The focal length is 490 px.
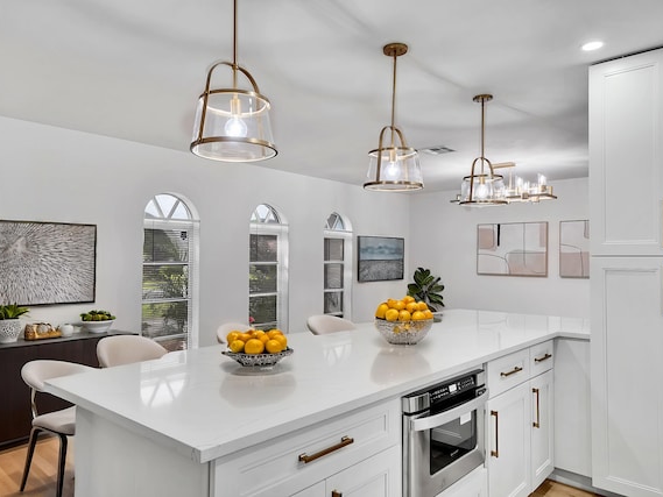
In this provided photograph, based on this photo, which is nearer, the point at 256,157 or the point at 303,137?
the point at 256,157

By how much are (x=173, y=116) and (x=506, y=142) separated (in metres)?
3.07

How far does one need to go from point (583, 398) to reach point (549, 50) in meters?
2.04

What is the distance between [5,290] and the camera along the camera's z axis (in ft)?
12.3

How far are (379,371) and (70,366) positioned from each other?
68.6 inches

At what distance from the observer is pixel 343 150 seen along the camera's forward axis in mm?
5086

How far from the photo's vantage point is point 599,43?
2560 millimetres

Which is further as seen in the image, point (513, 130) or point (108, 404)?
point (513, 130)

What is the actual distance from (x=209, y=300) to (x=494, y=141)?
3.36 metres

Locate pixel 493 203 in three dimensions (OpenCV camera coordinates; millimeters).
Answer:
(1143, -321, 3471)

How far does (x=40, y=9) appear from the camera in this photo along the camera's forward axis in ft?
7.16

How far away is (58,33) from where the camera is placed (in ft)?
7.89

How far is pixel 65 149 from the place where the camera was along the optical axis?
414cm

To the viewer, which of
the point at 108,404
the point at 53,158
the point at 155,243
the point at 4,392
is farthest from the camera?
the point at 155,243

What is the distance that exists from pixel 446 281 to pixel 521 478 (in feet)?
18.3

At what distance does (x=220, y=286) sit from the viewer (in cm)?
540

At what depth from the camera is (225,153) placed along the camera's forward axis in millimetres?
1991

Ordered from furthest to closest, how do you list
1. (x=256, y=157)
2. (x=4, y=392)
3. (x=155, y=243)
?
1. (x=155, y=243)
2. (x=4, y=392)
3. (x=256, y=157)

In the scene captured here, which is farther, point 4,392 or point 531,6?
point 4,392

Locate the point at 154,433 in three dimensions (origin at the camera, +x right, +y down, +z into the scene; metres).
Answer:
(-0.47, 0.49, 1.28)

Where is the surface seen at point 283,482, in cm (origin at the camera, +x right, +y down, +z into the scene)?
(-13, 65, 135)

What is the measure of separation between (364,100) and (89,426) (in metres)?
2.72

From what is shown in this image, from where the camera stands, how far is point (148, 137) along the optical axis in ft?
14.6
